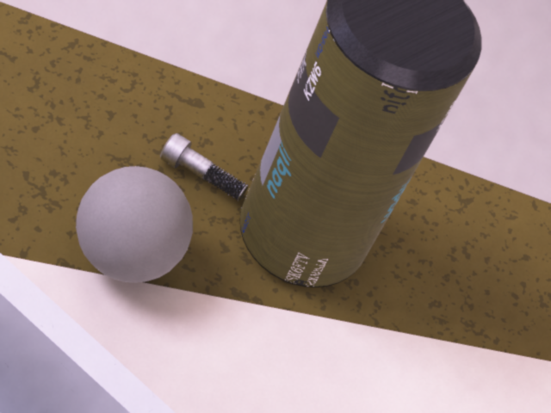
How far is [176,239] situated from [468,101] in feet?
3.48

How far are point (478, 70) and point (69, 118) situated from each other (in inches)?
41.11

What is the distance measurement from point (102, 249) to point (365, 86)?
118 mm

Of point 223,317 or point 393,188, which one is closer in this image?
point 393,188

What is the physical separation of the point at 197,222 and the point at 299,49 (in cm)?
97.2

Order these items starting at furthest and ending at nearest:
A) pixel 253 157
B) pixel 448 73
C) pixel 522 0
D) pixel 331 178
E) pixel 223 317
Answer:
pixel 522 0 > pixel 253 157 > pixel 223 317 > pixel 331 178 > pixel 448 73

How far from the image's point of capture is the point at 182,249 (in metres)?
0.50

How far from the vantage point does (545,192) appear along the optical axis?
1.47 metres

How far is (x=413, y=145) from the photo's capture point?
1.522ft

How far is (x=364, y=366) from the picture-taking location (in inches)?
20.62

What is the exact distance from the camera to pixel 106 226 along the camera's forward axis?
488 millimetres

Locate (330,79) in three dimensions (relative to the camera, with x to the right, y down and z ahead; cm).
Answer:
(1.8, -4.1, 44.7)

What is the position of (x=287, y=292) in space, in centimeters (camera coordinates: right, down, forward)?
(0.5, 3.3, 53.6)

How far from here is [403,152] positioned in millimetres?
465

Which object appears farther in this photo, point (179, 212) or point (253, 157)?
point (253, 157)

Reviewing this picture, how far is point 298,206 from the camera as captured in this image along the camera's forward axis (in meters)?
0.50

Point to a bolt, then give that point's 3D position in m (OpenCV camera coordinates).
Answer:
[201,166], at (-0.030, -0.016, 0.547)

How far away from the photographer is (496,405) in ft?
1.73
